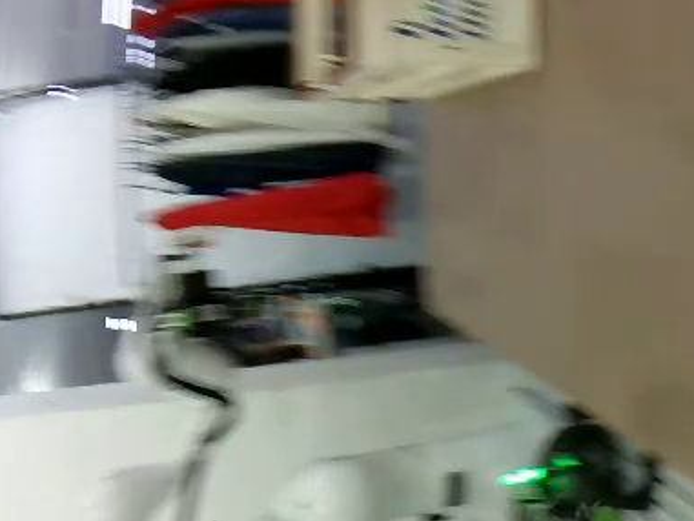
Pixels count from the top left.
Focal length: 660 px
the spot at pixel [478, 268]/the spot at pixel [51, 452] farther from lens = The spot at pixel [51, 452].
the spot at pixel [538, 361] observed depth = 69.8 cm.
Euclidean the spot at pixel [102, 0]–the spot at pixel [51, 452] = 529.2 cm.
distance from the spot at pixel [377, 71] to the spot at pixel [538, 361] = 36.3 cm.
